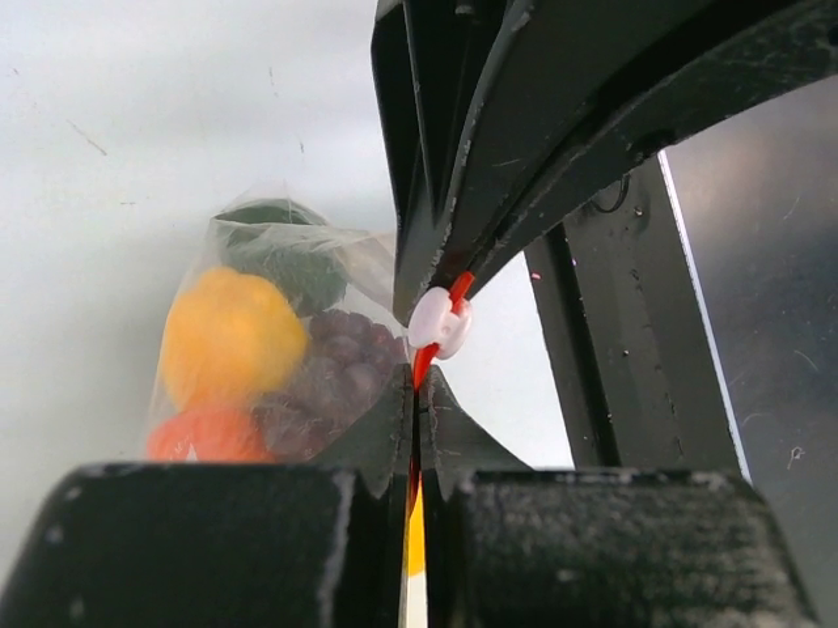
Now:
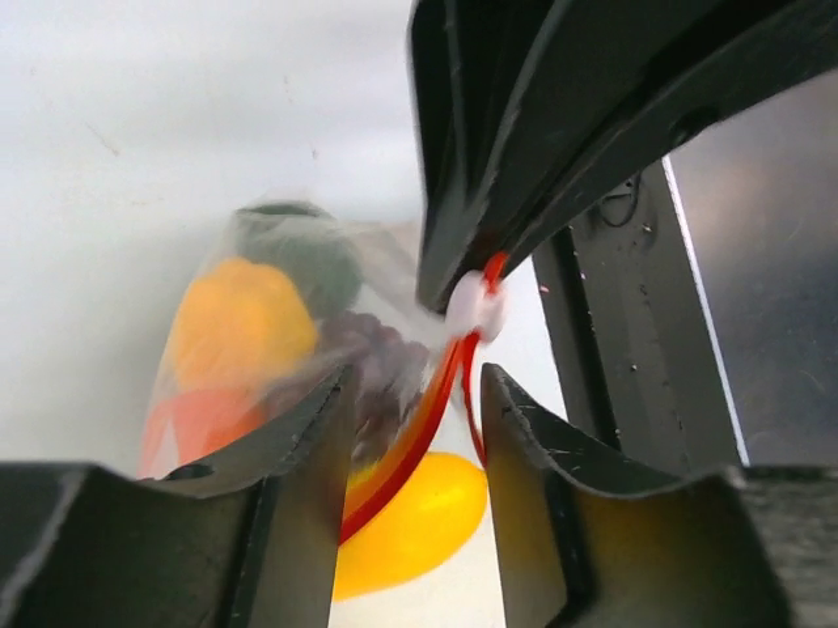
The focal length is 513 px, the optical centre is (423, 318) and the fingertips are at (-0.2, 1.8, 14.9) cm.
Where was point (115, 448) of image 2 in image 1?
[121, 443]
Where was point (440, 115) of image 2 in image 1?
[407, 130]
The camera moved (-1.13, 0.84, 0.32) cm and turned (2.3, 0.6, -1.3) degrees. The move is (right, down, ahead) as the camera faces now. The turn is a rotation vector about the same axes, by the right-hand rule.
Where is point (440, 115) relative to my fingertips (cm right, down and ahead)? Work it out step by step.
Match in image 1: (407, 130)
Lens distortion: small
Corrected for the turn = (407, 130) rotated by (-2.3, -0.6, 1.3) degrees = (406, 153)
Parallax in y = 153 - 115 = 38 px
Pixels from centre = 153 - 318 = -165 px
Depth = (focal length · move down - pixels from centre · move ahead) / parallax = (513 · 0.84 - (-165) · 0.32) / 38 = (430.92 - (-52.8)) / 38 = 483.72 / 38 = 12.7 cm
Right of the camera = (x - centre x) · depth / focal length = (440 - 423) · 12.7 / 513 = 0.4 cm
Down from the camera = (y - centre y) · depth / focal length = (115 - 318) · 12.7 / 513 = -5.0 cm
Offset = (right, down, depth) - fingertips = (0.4, -5.0, 12.7) - (-0.2, 1.8, 14.9) = (0.6, -6.8, -2.2) cm
Would closing now pinch that exact spot? no
